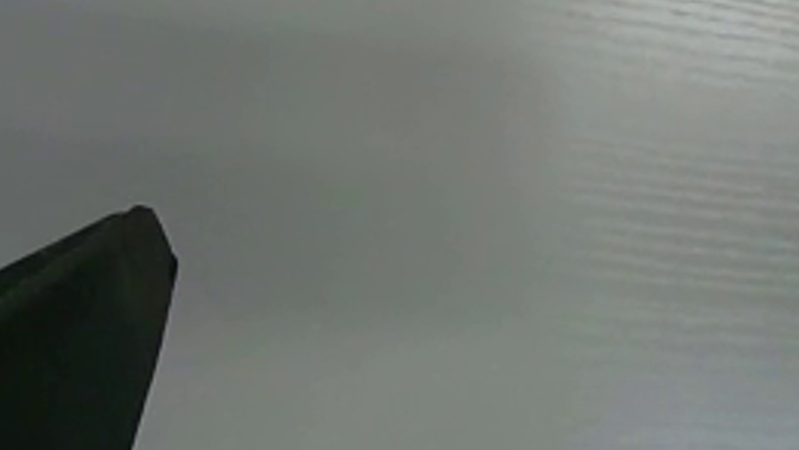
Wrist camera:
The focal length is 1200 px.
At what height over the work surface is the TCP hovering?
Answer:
0.154 metres
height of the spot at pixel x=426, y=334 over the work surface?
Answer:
0.000 metres
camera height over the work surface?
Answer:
0.300 metres
